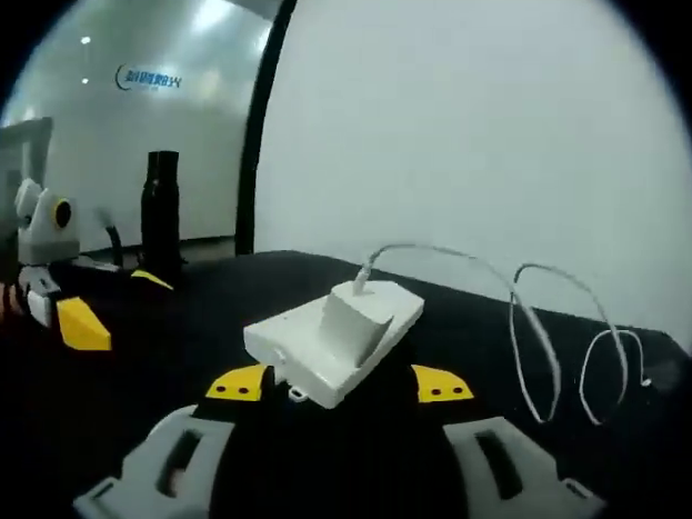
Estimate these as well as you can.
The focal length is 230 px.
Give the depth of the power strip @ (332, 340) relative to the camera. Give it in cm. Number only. 17.0
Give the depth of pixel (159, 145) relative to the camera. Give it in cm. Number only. 45.9
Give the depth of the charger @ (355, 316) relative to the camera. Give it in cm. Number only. 15.3
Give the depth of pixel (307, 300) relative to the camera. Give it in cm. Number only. 33.9
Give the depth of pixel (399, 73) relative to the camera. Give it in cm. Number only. 43.4
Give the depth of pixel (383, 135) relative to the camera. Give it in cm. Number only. 49.0
